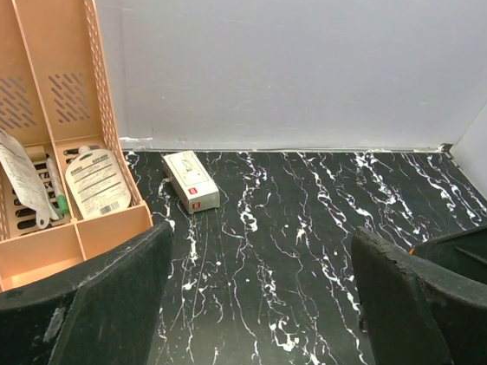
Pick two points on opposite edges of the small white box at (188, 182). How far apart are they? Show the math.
Physical span: about 5.8 cm
Edge pixels: (176, 190), (207, 172)
Span in pixels = sqrt((207 - 176)^2 + (190 - 172)^2) = 36 px
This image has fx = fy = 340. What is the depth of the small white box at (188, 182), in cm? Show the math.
Depth = focal length * physical span / span in pixels = 340 * 5.8 / 36 = 54.8 cm
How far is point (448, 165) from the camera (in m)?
0.801
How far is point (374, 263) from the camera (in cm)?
11.7
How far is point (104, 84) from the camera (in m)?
0.468
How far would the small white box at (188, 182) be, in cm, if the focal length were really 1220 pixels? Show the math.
Depth = focal length * physical span / span in pixels = 1220 * 5.8 / 36 = 196.6 cm
